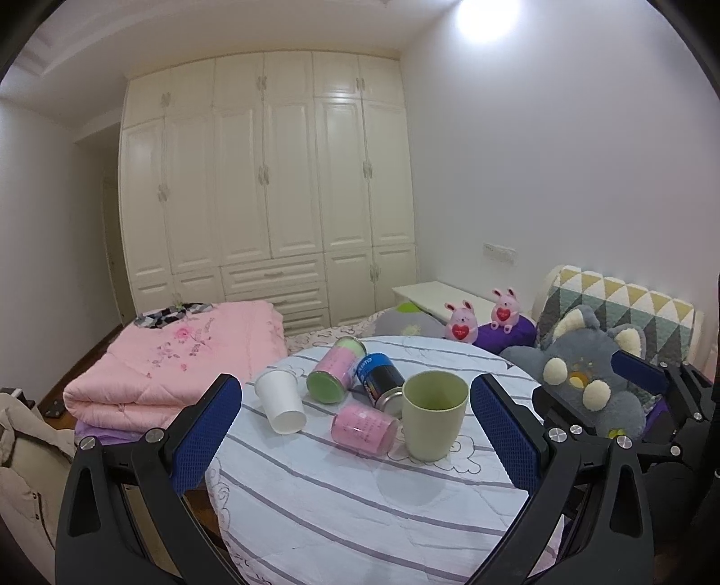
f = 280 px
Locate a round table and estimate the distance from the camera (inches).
(342, 504), 9.5 inches

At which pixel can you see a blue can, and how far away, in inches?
(380, 380), 15.7 inches

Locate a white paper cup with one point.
(281, 401)

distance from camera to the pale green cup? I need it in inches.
10.3 inches

